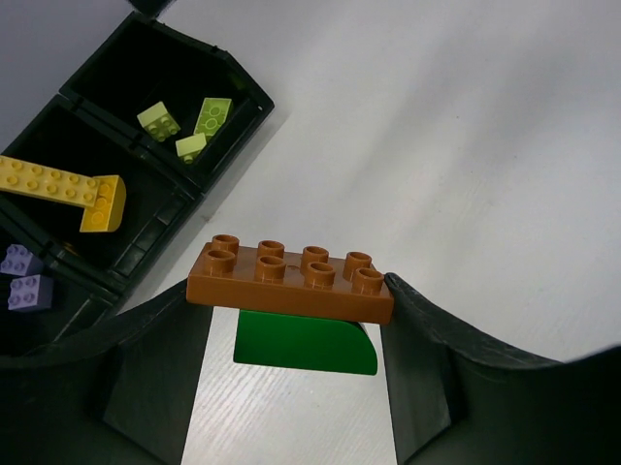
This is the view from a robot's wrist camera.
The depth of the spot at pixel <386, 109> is 40 centimeters.
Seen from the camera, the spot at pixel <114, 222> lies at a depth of 39 centimeters.
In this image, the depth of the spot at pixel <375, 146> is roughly 38 centimeters.
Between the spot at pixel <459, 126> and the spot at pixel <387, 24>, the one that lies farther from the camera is the spot at pixel <387, 24>.
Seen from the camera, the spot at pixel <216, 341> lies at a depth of 35 centimeters.
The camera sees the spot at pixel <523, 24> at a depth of 40 centimeters.
